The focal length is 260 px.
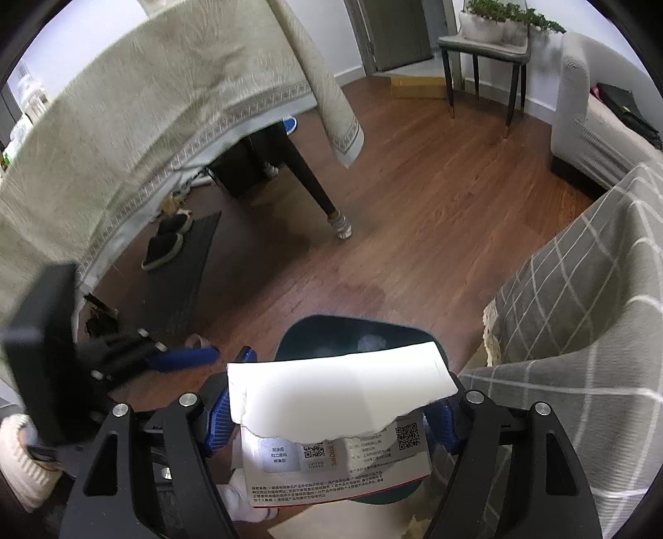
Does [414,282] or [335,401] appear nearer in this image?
[335,401]

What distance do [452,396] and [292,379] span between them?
0.189 feet

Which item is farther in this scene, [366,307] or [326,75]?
[366,307]

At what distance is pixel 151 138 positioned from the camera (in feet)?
0.840

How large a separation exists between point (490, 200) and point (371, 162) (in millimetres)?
481

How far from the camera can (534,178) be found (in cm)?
67.6

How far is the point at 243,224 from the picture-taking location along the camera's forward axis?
3.113 ft

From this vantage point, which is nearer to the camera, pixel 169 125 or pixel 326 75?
pixel 169 125

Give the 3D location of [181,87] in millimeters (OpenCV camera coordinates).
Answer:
(-215, -276, 239)

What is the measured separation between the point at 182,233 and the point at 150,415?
3.935 ft

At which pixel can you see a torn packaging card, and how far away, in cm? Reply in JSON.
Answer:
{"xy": [336, 448], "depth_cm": 8.2}

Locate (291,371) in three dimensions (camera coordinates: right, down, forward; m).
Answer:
(-0.013, 0.030, 0.078)

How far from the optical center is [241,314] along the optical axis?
2.422ft

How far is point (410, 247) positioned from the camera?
0.689 meters

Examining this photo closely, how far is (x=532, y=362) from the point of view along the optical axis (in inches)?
3.54

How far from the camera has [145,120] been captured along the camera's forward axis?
23.3 cm

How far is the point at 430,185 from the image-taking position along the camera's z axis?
30.96 inches

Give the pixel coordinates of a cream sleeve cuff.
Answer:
(17, 460)

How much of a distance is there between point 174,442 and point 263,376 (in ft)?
0.122
